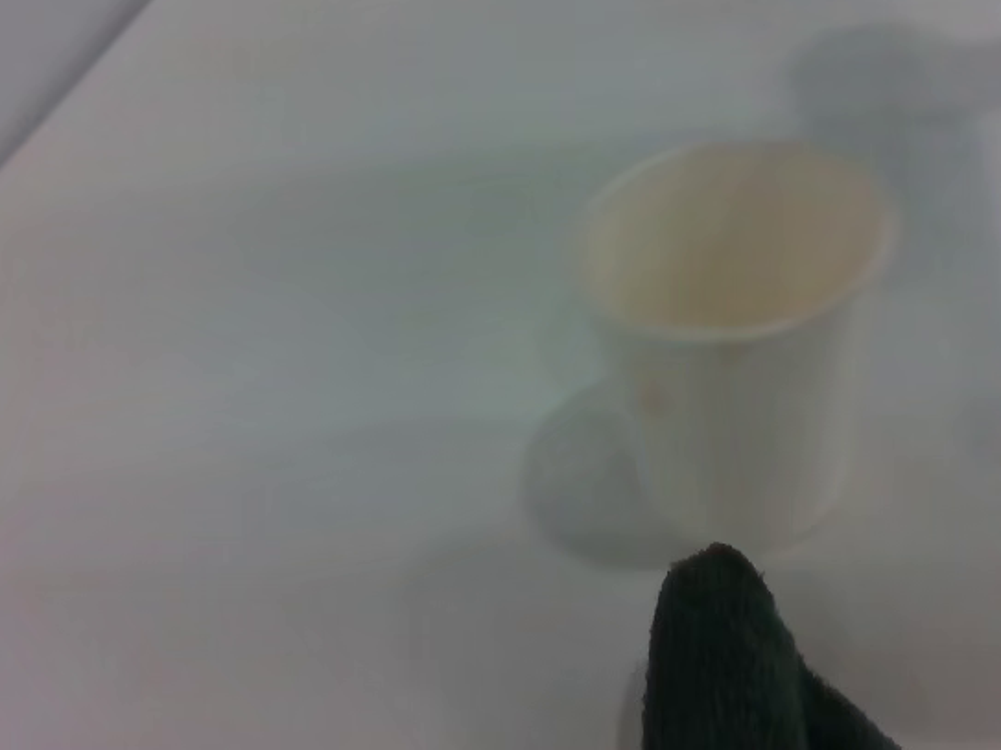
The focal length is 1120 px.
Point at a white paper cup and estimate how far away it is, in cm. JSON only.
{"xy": [730, 260], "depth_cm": 28.3}
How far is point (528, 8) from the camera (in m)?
0.553
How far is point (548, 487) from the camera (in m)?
0.312
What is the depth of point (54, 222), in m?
0.476
